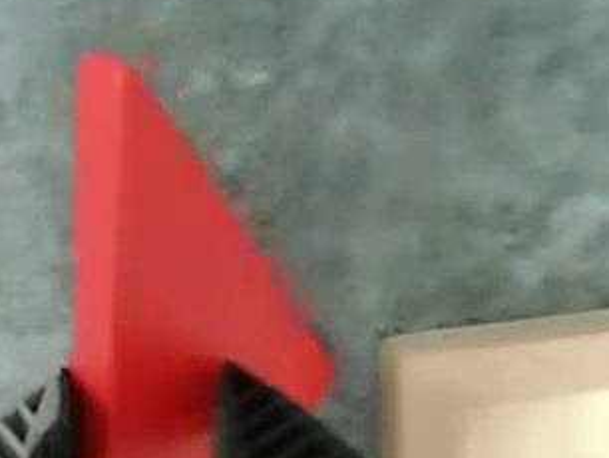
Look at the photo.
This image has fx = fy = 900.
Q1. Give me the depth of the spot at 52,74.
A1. 128 mm

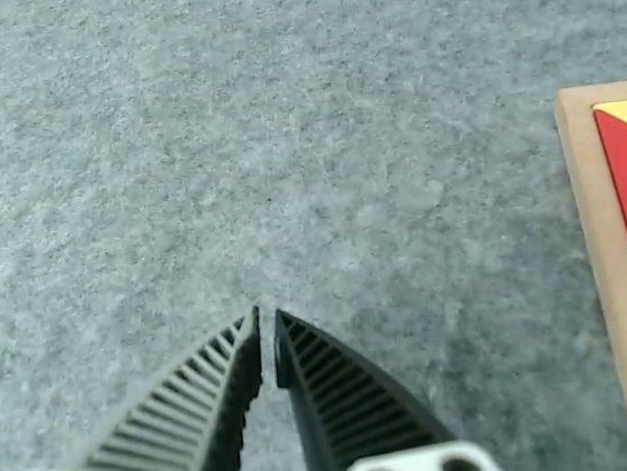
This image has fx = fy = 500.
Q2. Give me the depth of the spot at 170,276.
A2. 167 mm

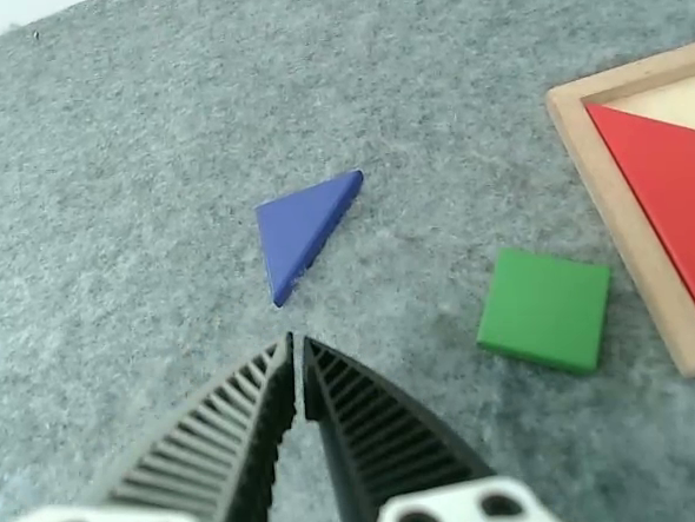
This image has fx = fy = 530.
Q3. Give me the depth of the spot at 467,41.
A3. 236 mm

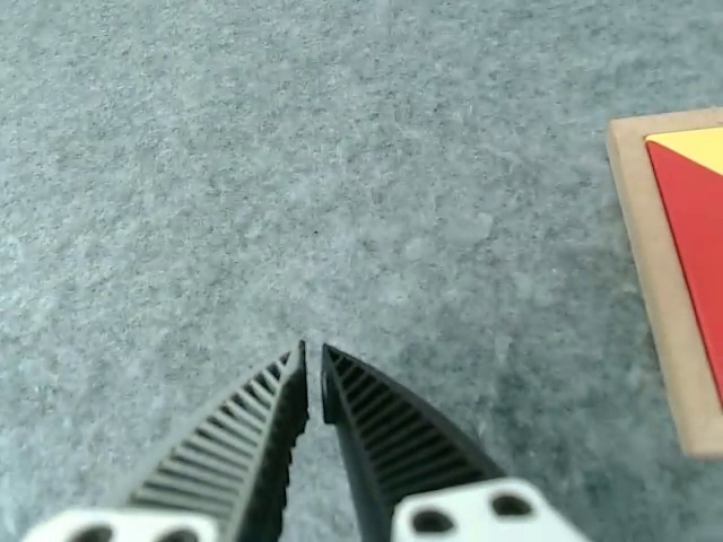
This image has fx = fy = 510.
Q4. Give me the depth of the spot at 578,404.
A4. 144 mm

